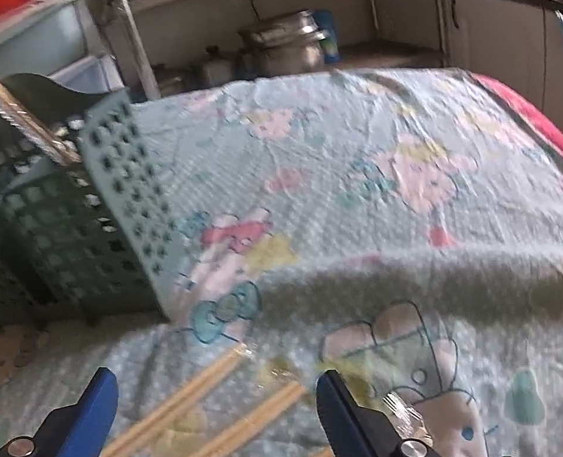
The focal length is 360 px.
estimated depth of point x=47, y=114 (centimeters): 18.9
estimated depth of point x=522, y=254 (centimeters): 17.6
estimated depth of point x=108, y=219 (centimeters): 16.1
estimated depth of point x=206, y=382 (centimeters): 16.2
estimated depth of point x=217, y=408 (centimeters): 15.0
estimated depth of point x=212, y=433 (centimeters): 14.0
